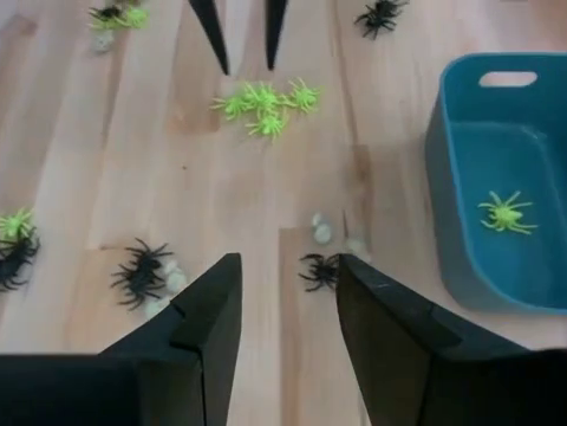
jaw tip to the black spider @ column 320, row 271 distance - 14 cm.
